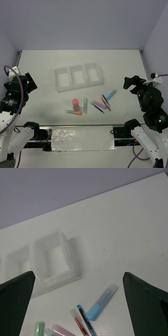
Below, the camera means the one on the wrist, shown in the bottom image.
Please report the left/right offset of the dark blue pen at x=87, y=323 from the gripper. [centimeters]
Right 1.6 centimeters.
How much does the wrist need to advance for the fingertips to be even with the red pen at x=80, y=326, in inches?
1.7 inches.
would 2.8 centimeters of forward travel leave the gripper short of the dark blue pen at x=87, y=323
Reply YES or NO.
YES.
